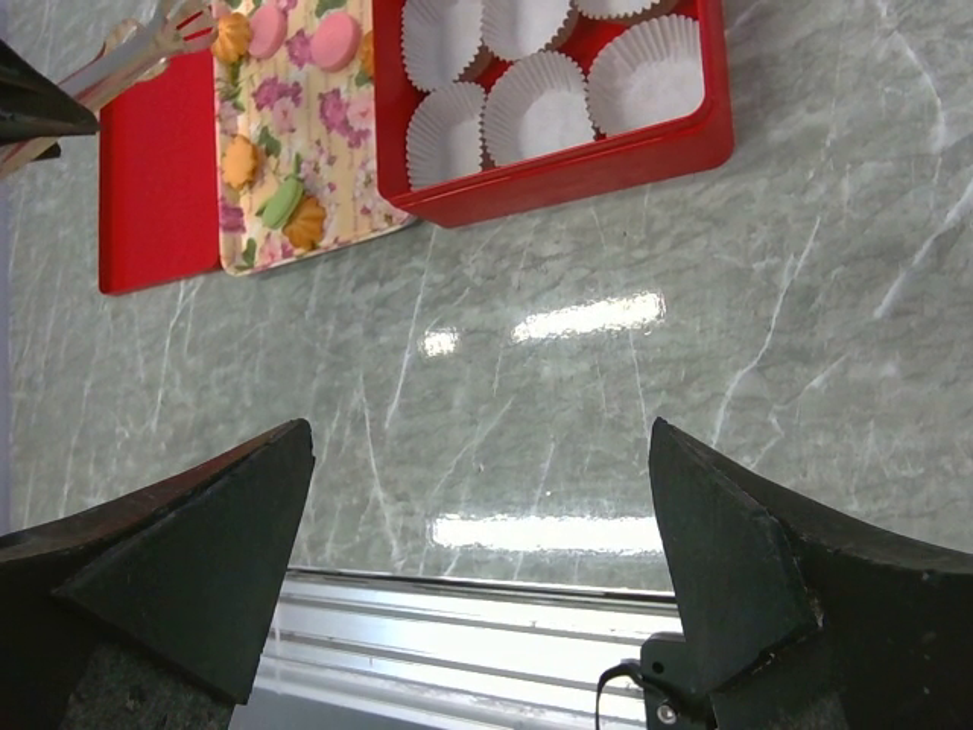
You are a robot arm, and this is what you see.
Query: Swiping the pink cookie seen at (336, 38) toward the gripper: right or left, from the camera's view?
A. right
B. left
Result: A.
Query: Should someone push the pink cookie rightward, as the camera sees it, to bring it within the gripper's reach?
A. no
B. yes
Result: B.
